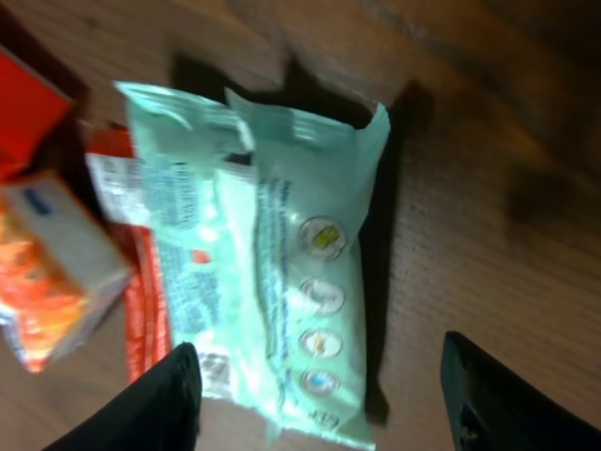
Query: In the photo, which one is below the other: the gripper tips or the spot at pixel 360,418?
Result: the spot at pixel 360,418
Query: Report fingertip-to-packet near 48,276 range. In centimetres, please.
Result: 10.0
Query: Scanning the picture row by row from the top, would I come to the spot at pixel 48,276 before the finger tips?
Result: yes
